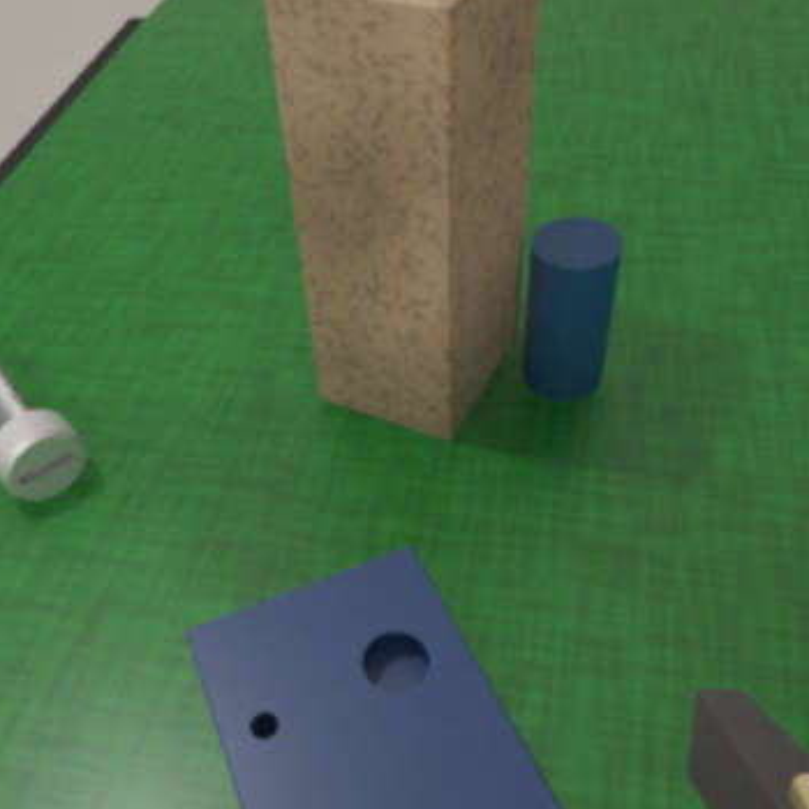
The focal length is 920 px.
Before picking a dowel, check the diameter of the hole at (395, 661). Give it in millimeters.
15
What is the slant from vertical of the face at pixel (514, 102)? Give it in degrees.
0
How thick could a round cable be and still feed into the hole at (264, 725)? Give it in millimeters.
6
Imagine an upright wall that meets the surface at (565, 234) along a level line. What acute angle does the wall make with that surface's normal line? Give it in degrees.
0
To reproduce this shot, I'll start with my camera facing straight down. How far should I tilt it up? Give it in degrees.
46
